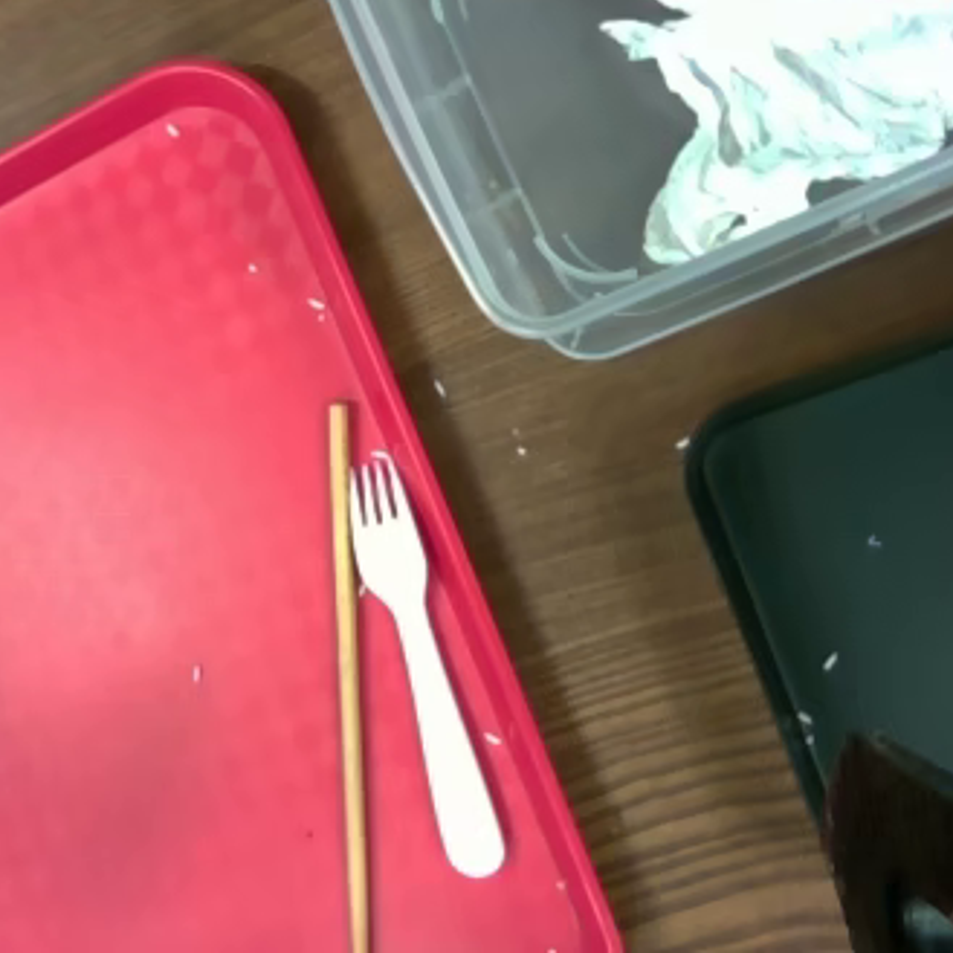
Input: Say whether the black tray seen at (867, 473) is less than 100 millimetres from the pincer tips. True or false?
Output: False
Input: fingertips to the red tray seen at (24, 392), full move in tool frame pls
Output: 151 millimetres left, 81 millimetres down and 298 millimetres forward
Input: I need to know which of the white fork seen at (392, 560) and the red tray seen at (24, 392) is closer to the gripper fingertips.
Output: The white fork
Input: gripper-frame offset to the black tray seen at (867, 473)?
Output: 168 millimetres right, 76 millimetres down and 215 millimetres forward
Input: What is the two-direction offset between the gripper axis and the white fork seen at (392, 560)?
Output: 6 millimetres right and 120 millimetres down
